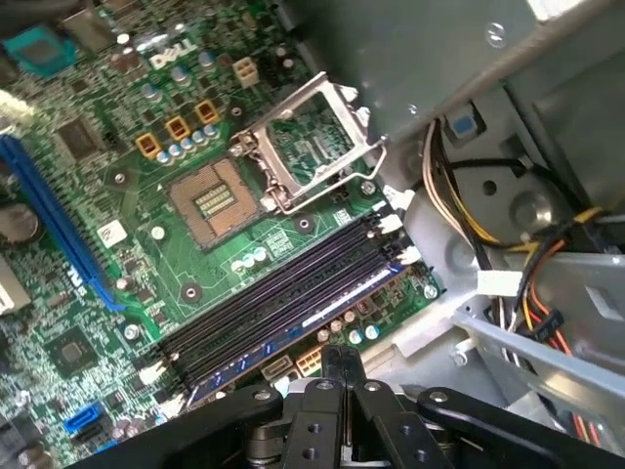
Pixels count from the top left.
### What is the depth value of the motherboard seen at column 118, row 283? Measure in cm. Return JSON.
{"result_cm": 20.3}

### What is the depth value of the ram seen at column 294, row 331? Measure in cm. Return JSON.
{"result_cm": 20.6}

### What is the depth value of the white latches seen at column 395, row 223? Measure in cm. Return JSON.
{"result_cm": 21.1}

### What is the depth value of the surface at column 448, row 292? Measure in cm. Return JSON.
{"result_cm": 24.1}

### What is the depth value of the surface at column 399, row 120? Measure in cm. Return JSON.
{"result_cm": 17.7}

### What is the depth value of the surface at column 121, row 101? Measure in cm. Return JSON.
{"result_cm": 21.3}

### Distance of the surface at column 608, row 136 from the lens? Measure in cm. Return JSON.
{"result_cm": 19.7}

